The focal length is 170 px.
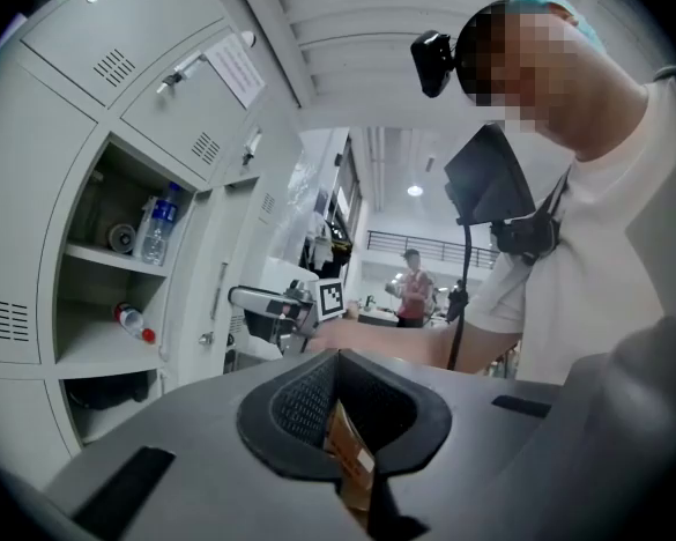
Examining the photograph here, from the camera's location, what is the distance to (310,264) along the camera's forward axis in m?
1.531

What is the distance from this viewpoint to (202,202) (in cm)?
34.2

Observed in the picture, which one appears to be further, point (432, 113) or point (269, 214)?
point (432, 113)

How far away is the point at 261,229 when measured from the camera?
597 millimetres

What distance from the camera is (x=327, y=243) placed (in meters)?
1.570

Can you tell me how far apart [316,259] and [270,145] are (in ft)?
3.506

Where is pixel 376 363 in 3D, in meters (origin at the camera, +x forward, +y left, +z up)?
(0.087, -0.020, -0.050)

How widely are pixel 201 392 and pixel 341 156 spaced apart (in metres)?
2.987

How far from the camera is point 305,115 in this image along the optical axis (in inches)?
50.90

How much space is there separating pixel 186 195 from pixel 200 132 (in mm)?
175

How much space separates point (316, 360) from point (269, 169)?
678 millimetres

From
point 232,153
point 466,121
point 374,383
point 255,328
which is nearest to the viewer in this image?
point 374,383

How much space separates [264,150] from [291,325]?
0.589m

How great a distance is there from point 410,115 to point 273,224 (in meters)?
1.422

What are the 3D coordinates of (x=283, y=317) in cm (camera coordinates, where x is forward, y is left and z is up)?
(25.6, 8.2, -7.2)

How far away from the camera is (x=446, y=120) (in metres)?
0.987

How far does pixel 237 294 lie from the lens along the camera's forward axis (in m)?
0.226

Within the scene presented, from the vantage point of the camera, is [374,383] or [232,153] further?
[232,153]

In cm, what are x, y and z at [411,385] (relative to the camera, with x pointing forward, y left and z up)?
(6.5, -3.2, -5.0)

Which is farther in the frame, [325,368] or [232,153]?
[232,153]

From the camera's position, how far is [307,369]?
78 millimetres

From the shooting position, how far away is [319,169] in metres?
1.922

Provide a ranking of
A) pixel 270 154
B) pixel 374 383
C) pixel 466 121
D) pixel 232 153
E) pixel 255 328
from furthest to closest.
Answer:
pixel 466 121
pixel 270 154
pixel 232 153
pixel 255 328
pixel 374 383
